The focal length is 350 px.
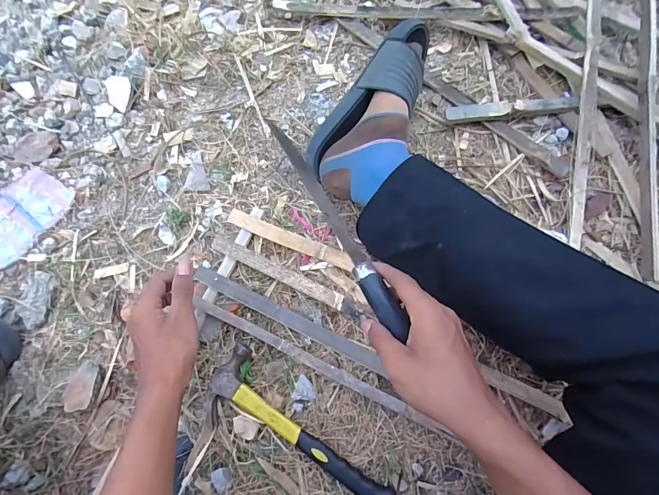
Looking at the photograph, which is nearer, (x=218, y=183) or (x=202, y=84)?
(x=218, y=183)

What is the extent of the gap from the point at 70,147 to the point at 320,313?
49.8 centimetres

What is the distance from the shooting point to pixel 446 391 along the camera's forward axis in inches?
9.96

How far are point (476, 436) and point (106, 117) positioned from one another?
687 millimetres

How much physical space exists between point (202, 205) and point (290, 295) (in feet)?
0.631

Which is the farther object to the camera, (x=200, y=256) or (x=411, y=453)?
(x=200, y=256)

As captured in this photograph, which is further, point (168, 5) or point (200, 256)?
point (168, 5)

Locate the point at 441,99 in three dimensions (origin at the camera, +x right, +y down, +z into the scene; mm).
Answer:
(182, -238, 572)

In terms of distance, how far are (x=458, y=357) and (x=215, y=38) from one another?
65.4 cm

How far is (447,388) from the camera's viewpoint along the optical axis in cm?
25.3

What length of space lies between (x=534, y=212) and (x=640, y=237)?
0.481ft

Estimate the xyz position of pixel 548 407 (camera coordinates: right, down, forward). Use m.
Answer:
(0.276, 0.201, 0.438)

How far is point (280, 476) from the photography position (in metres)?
0.414

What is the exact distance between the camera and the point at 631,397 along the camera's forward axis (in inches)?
11.30

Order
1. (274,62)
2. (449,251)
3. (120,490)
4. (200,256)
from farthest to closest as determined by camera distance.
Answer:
1. (274,62)
2. (200,256)
3. (449,251)
4. (120,490)

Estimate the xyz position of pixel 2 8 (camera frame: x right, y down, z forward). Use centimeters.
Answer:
(-57.7, -42.2, 63.3)

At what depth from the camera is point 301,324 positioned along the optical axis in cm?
46.1

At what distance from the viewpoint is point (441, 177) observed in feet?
1.390

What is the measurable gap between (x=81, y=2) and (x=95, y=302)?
21.43 inches

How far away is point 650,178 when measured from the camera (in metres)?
0.488

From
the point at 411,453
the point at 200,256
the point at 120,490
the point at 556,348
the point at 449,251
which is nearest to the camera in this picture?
the point at 120,490

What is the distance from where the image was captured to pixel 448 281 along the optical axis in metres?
0.401

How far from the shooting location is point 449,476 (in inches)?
16.71
